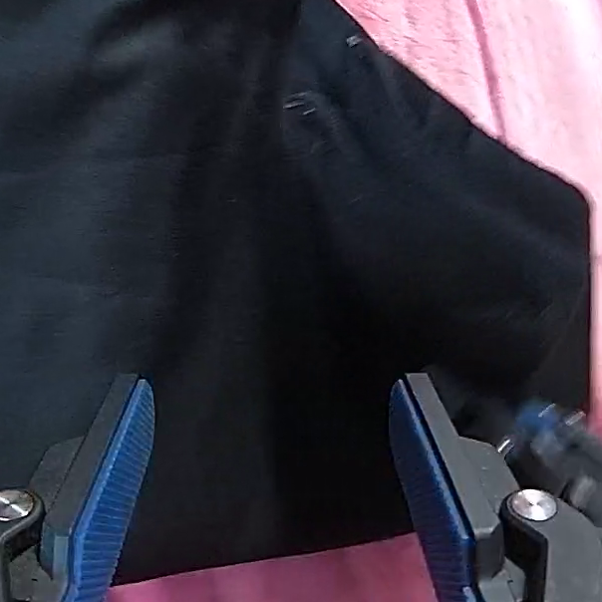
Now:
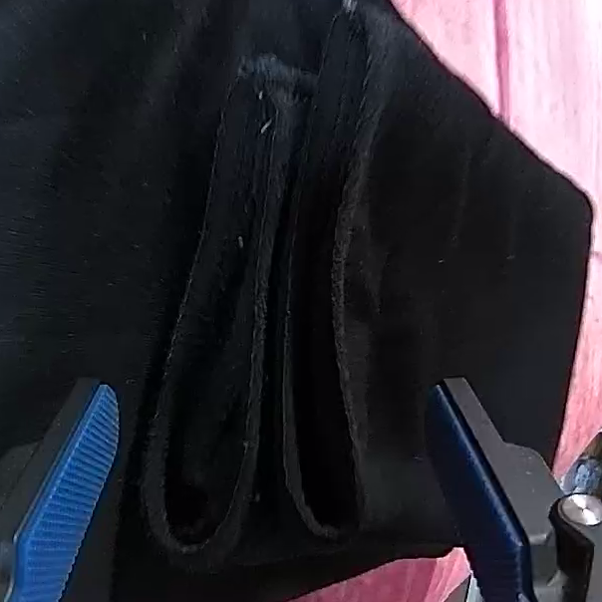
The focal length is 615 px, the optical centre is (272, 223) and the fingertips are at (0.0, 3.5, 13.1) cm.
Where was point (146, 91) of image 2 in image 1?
[226, 137]
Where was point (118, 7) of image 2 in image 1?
[203, 81]
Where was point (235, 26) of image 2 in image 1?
[279, 89]
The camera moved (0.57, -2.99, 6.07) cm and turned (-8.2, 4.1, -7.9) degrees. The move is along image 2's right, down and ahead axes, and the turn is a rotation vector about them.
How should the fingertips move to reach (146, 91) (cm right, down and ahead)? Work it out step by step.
Match in image 1: (226, 137)
Lens distortion: small
Without the rotation = (226, 137) rotated by (8.2, -4.1, 7.9) degrees = (198, 35)
Disparity in y = 35 − 91 = -56 px
Pixels from centre = 35 − 223 = -188 px
Depth = (focal length × move down − pixels from centre × move ahead) ÷ disparity = (615 × (-2.99) − (-188) × 6.07) ÷ (-56) = (-1838.85 − (-1141.16)) ÷ (-56) = -697.69 ÷ (-56) = 12.5 cm
Right of the camera ≈ -2.7 cm
Down from the camera ≈ -2.8 cm
From the fingertips = (right, down, depth) − fingertips = (-2.7, -2.8, 12.5) − (0.0, 3.5, 13.1) = (-2.7, -6.3, -0.6) cm
Would closing now pinch that exact spot? no
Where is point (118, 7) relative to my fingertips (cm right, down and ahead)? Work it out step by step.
Match in image 1: (203, 81)
Lens distortion: too large to triangulate
Depth by eye ≈ 12.4 cm
Right of the camera ≈ -3.3 cm
Down from the camera ≈ -4.7 cm
From the fingertips = (right, down, depth) − fingertips = (-3.3, -4.7, 12.4) − (0.0, 3.5, 13.1) = (-3.3, -8.2, -0.7) cm
Would closing now pinch that exact spot? no
